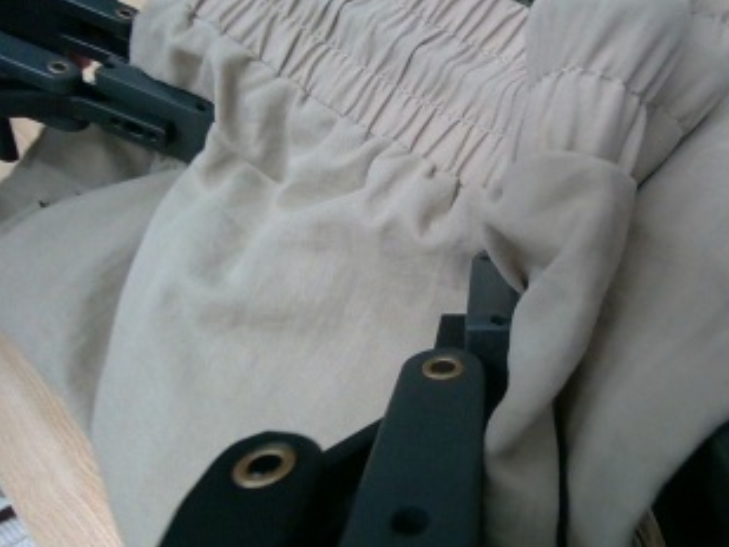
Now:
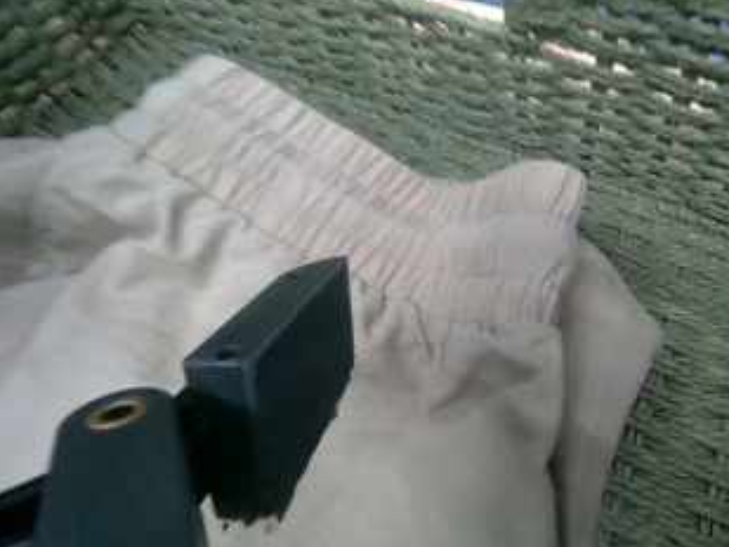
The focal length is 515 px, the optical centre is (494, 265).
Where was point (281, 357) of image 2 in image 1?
on the gripper
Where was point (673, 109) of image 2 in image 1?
out of view
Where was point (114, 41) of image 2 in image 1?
out of view
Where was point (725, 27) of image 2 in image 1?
out of view
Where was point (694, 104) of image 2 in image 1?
out of view
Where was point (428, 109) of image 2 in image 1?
out of view
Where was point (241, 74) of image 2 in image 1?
out of view
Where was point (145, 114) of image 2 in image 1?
out of view
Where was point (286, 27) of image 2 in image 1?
out of view
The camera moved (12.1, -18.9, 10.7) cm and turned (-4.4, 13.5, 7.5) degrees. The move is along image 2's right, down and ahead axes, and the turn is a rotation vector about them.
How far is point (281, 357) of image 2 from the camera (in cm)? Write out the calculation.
Same point in image 1: it moves with the camera, so can't triangulate
Estimated depth ≈ 6.9 cm
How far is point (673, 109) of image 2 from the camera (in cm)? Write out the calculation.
Same point in image 1: out of view, so can't triangulate
Estimated depth ≈ 16.4 cm
